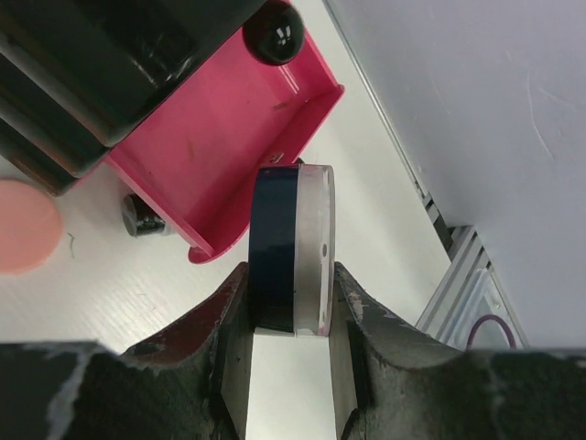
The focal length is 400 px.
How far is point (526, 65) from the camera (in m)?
0.439
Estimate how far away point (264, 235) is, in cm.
11.7
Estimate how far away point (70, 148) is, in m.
0.172
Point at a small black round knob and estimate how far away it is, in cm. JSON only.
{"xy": [143, 222], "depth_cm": 26.3}
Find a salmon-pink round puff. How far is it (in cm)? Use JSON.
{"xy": [5, 225], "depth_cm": 22.5}
